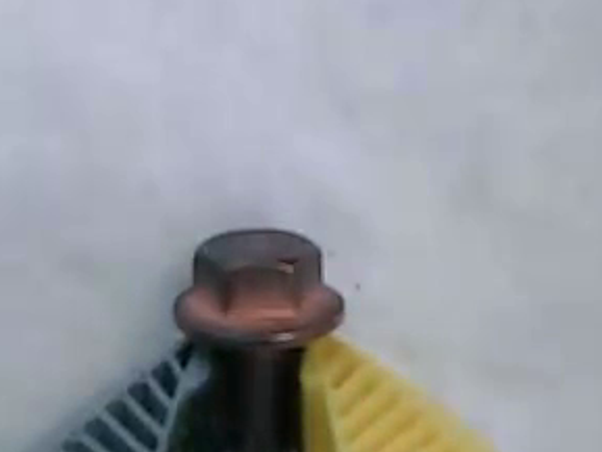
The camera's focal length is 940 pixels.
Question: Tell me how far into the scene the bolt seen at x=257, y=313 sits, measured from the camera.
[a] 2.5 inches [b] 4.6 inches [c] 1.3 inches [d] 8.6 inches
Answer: b

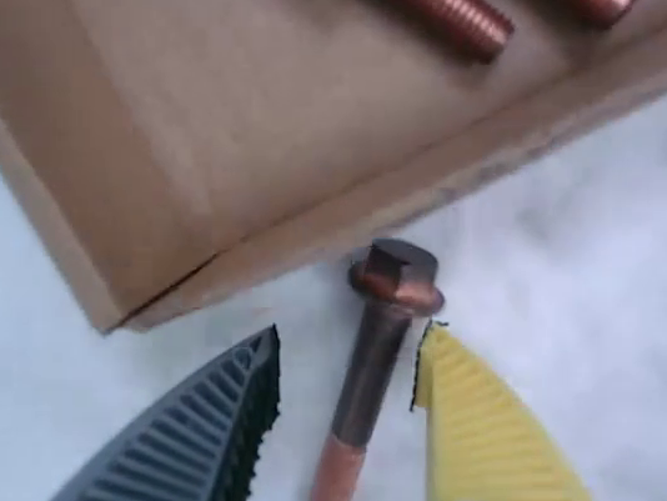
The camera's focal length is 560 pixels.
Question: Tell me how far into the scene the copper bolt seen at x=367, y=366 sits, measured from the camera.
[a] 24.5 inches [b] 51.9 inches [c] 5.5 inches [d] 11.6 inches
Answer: c

